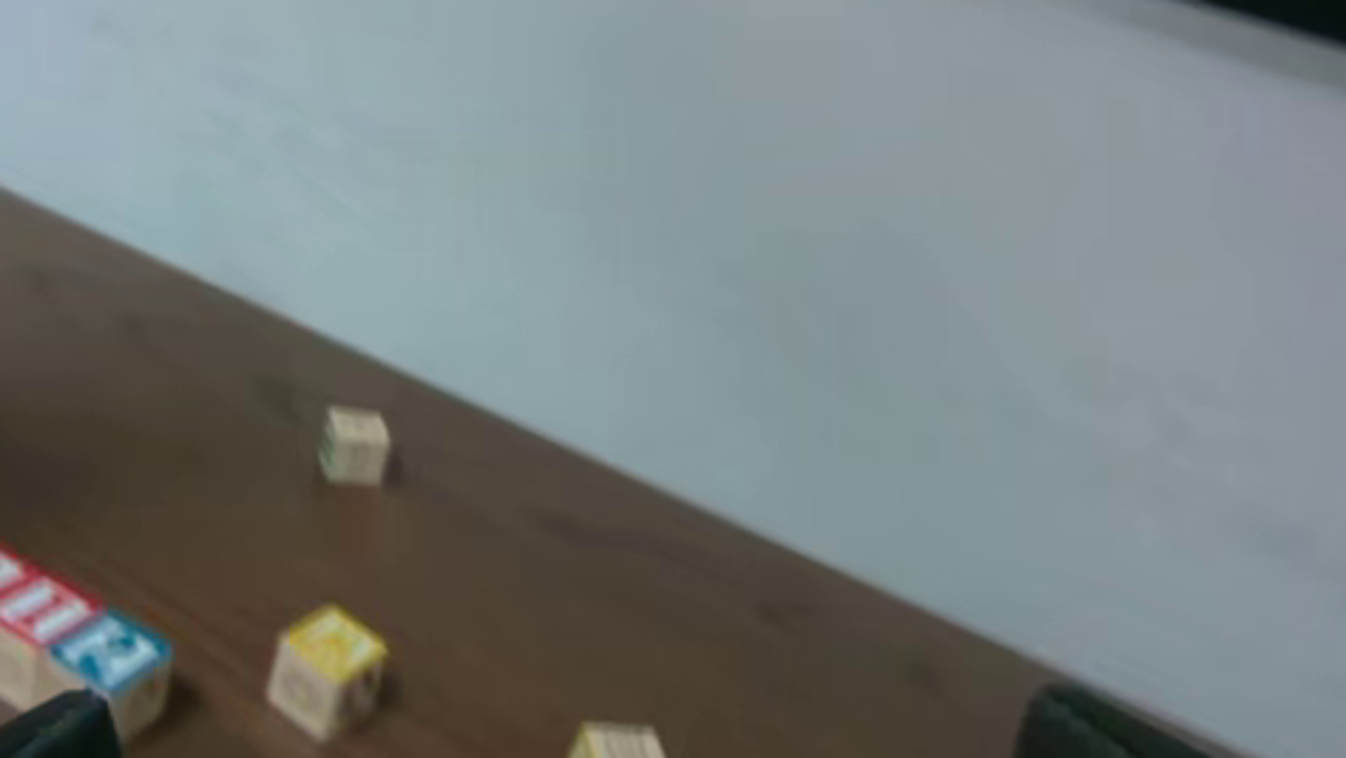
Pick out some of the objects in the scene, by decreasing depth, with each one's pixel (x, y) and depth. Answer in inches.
- wooden letter block: [356, 447], 19.7 in
- wooden letter block: [327, 668], 13.3 in
- wooden letter block: [115, 657], 12.2 in

